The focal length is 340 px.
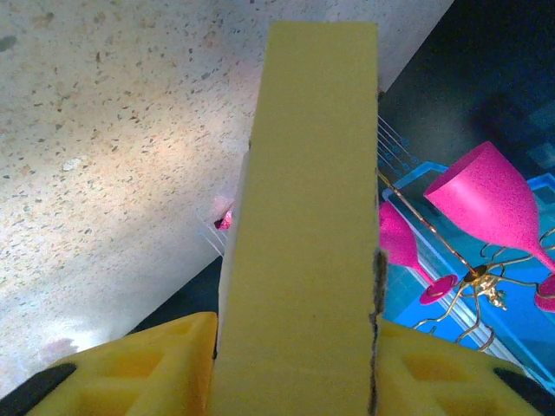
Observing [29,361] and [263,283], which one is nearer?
[263,283]

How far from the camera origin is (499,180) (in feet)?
1.060

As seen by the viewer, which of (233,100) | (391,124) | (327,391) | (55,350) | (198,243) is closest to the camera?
(327,391)

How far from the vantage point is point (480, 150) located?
1.114ft

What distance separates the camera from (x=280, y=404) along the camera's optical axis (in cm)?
6.3

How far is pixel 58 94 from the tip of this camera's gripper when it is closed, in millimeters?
102

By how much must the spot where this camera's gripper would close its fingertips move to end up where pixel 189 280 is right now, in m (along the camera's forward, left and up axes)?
(0.654, 0.196, -0.127)

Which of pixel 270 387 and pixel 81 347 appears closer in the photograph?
pixel 270 387

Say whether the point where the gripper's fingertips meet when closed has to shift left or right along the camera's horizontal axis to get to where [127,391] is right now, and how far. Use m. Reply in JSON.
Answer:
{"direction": "left", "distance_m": 0.027}

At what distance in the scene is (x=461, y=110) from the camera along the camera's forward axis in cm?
49.1

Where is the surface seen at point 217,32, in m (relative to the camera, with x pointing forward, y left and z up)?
(0.140, 0.025, 0.073)

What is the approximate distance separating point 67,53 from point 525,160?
0.548 m

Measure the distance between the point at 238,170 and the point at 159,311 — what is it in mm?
592

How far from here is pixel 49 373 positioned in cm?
6.1

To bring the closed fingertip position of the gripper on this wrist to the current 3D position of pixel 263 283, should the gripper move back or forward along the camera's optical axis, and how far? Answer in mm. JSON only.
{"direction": "back", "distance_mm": 23}

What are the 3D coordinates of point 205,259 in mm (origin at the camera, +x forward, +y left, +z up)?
(661, 140, -102)

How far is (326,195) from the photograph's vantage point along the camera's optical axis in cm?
7.6

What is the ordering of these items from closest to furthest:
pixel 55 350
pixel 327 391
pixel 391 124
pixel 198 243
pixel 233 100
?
pixel 327 391, pixel 233 100, pixel 55 350, pixel 198 243, pixel 391 124

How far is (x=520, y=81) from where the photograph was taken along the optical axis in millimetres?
400

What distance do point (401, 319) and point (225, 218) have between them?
0.623m

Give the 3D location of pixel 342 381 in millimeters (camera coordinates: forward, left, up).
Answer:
(63, -12, -33)

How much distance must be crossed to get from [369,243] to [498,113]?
19.21 inches

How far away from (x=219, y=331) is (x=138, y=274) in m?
0.341

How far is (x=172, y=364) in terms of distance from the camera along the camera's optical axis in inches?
2.52

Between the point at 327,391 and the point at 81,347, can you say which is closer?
the point at 327,391

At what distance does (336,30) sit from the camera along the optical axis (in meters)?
0.087

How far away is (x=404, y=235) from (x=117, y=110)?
50.4cm
